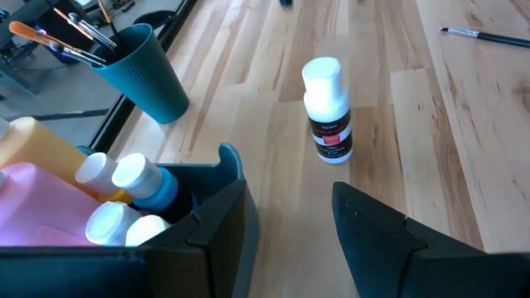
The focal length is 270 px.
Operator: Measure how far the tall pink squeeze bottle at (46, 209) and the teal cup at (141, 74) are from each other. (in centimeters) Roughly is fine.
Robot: 19 cm.
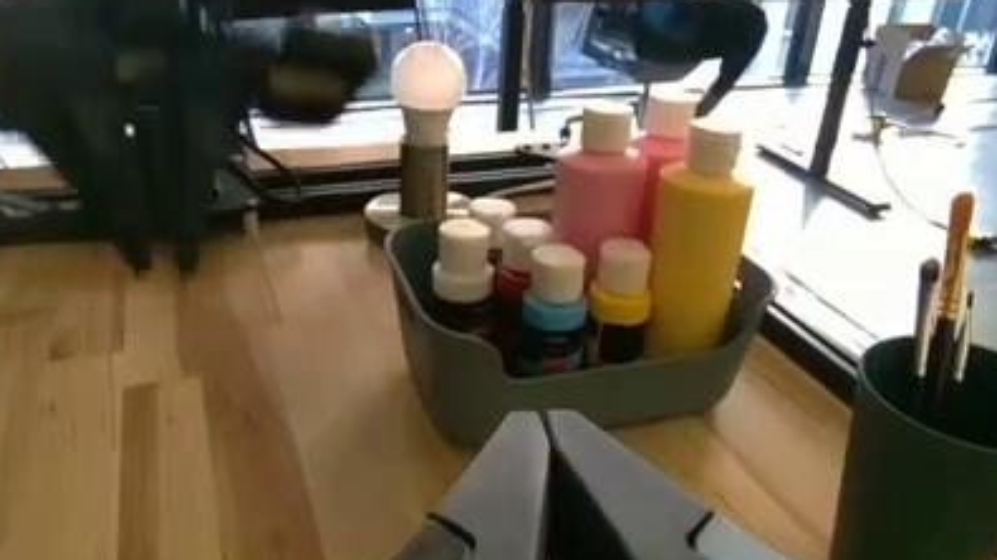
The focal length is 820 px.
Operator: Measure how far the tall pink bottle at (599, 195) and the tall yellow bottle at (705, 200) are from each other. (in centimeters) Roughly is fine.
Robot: 6 cm.
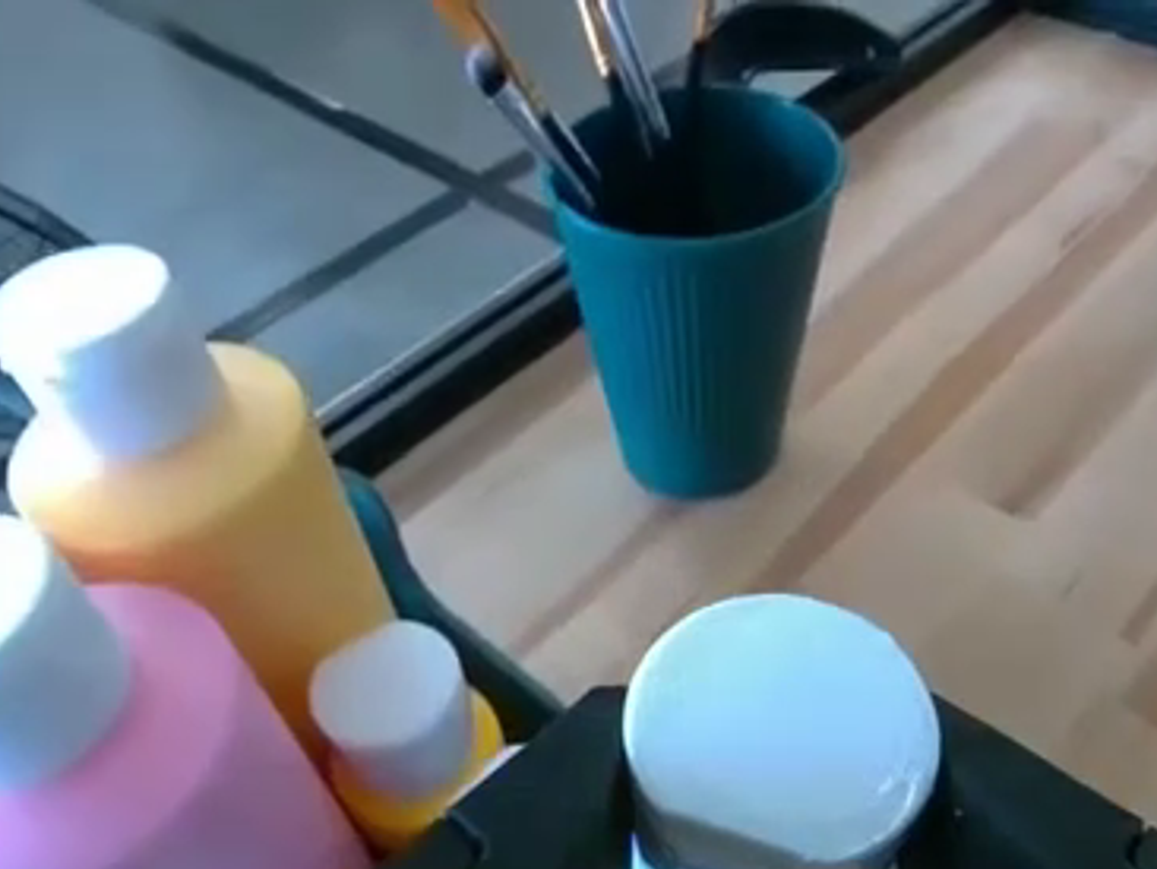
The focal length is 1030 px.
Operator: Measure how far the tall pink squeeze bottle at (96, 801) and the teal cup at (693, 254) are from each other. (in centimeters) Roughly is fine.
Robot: 18 cm.
